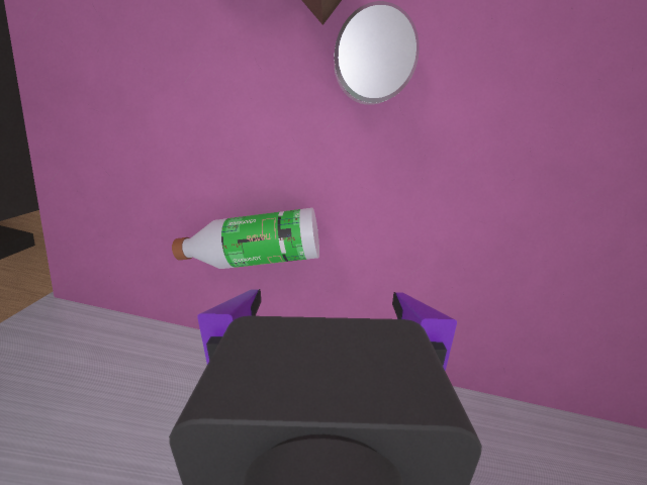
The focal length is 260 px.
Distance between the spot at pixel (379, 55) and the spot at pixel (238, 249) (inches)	10.1
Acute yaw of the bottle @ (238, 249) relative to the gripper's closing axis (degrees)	8
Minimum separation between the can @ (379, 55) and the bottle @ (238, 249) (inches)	5.2
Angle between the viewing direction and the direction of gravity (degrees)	24
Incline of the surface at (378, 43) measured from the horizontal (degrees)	0
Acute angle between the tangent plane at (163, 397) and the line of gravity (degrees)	0
